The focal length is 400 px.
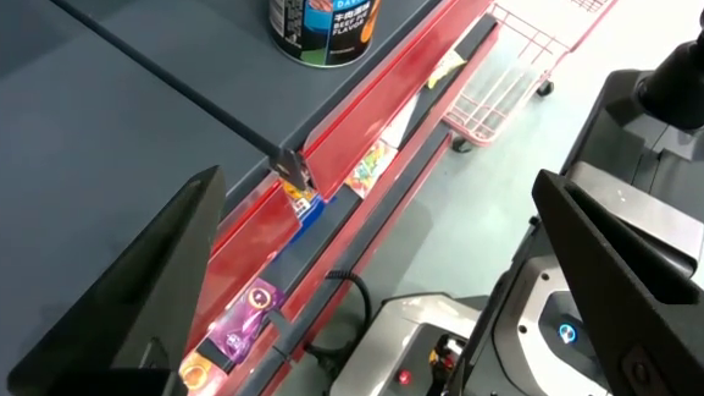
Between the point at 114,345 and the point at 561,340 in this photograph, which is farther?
the point at 561,340

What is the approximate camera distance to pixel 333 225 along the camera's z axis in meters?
0.65

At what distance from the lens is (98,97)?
214 millimetres

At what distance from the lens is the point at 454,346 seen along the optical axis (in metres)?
0.89

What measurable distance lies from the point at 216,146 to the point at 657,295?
7.49 inches

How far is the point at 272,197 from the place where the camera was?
213mm

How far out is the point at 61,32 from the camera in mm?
231

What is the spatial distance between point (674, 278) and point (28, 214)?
0.23 m

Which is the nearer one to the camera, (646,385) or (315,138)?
(646,385)

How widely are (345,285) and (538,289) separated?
0.69 m

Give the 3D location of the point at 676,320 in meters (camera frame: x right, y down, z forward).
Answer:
(0.063, 0.024, 0.078)

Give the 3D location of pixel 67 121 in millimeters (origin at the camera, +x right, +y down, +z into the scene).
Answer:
(-145, -39, 204)

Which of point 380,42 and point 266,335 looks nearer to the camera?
point 380,42

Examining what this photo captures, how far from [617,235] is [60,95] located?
254 millimetres

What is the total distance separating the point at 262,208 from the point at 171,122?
0.07 meters

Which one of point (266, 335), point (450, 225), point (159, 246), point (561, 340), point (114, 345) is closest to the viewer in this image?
point (114, 345)

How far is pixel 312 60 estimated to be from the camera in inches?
9.64

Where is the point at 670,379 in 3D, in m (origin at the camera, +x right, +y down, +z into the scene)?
(0.061, 0.035, 0.077)

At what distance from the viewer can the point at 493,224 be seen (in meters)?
1.30

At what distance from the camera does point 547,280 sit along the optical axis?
1.245 ft

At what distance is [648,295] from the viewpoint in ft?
0.27

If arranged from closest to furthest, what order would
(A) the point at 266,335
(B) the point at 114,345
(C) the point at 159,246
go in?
(B) the point at 114,345 < (C) the point at 159,246 < (A) the point at 266,335
